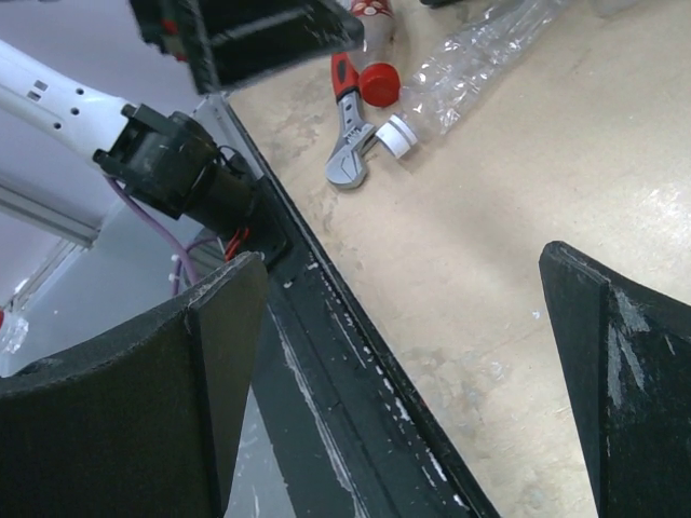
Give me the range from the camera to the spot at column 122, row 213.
about 78.2 cm
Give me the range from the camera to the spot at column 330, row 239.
about 45.1 cm
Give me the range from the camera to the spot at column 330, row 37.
about 23.9 cm
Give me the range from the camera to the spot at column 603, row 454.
about 9.8 cm
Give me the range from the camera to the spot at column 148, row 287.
about 62.3 cm
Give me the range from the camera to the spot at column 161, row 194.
about 44.0 cm
